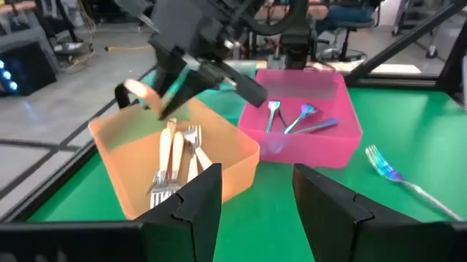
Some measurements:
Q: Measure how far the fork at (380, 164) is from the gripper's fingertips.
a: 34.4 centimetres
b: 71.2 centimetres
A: a
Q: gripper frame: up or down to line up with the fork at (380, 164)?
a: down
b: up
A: a
